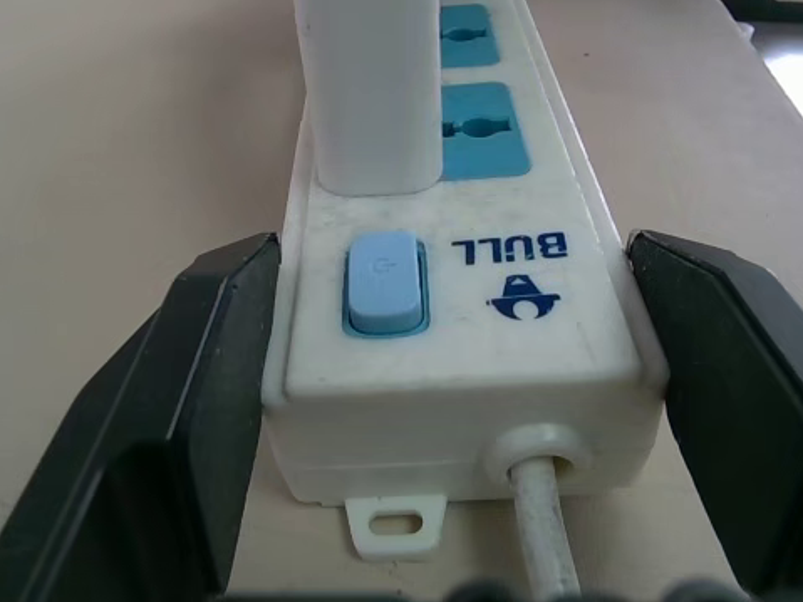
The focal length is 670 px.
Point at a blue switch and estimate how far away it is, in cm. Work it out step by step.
Pixel: (384, 285)
Opposite edges: (344, 284), (424, 284)
Apparent size = 424 - 344 = 80 px
Real size ≈ 1.2 cm
Depth = focal length * real size / apparent size = 670 * 1.2 / 80 = 10.1 cm
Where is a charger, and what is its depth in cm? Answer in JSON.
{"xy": [364, 34], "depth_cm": 10.2}
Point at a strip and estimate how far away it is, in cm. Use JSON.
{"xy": [523, 254], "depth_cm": 10.8}
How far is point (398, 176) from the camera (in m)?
0.120
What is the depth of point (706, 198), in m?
0.174
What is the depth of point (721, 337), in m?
0.075
